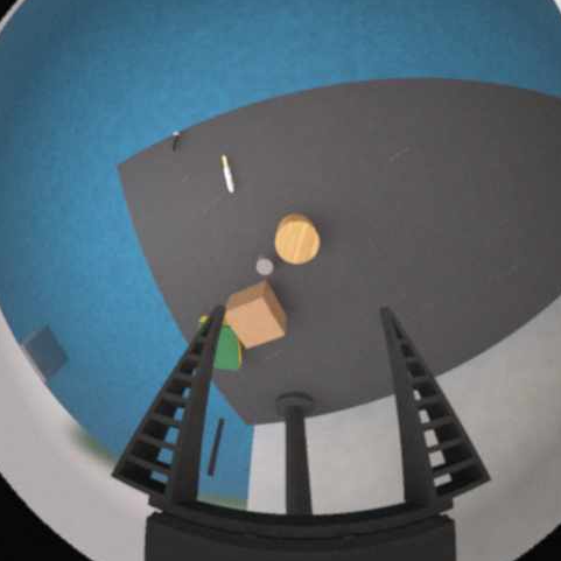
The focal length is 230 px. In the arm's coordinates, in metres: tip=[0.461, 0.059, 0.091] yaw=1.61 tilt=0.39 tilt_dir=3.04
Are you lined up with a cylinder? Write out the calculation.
Cylinder: at (296, 239)
Going straight down, the gripper lands at: (295, 244)
Error right in the image ≈ 0.001 m
Error up in the image ≈ 0.007 m
Image right, in the arm's axes = (cos(yaw), sin(yaw)) = (cos(1.61), sin(1.61)) = (-0.039, 0.999)
Image up, in the arm's axes = (-sin(yaw), cos(yaw)) = (-0.999, -0.039)
Move = error right × image right + error up × image up = 0.001 × (-0.039, 0.999) + 0.007 × (-0.999, -0.039) = (-0.007, 0.001) m
Goal = tip + move = (0.461, 0.059) + (-0.007, 0.001) = (0.454, 0.060) m
Length of the move = √((-0.007)² + 0.001²) = 0.007 m
Lined up (within 0.02 m)? 0.007 < 0.02, so yes
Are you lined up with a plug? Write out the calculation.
Plug: at (228, 176)
Going straight down, the gripper lands at: (295, 244)
Error right in the image ≈ -0.094 m
Error up in the image ≈ 0.084 m
Image right, in the arm's axes = (cos(yaw), sin(yaw)) = (cos(1.61), sin(1.61)) = (-0.039, 0.999)
Image up, in the arm's axes = (-sin(yaw), cos(yaw)) = (-0.999, -0.039)
Move = error right × image right + error up × image up = -0.094 × (-0.039, 0.999) + 0.084 × (-0.999, -0.039) = (-0.080, -0.097) m
Goal = tip + move = (0.461, 0.059) + (-0.080, -0.097) = (0.381, -0.038) m
Length of the move = √((-0.080)² + (-0.097)²) = 0.126 m
Lined up (within 0.02 m)? 0.126 ≥ 0.02, so no
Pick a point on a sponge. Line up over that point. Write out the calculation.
Sponge: at (226, 348)
Going straight down, the gripper lands at: (295, 244)
Error right in the image ≈ -0.117 m
Error up in the image ≈ -0.191 m
Image right, in the arm's axes = (cos(yaw), sin(yaw)) = (cos(1.61), sin(1.61)) = (-0.039, 0.999)
Image up, in the arm's axes = (-sin(yaw), cos(yaw)) = (-0.999, -0.039)
Move = error right × image right + error up × image up = -0.117 × (-0.039, 0.999) + (-0.191) × (-0.999, -0.039) = (0.195, -0.109) m
Goal = tip + move = (0.461, 0.059) + (0.195, -0.109) = (0.656, -0.050) m
Length of the move = √(0.195² + (-0.109)²) = 0.223 m
Lined up already (within 0.02 m)? 0.223 ≥ 0.02, so no
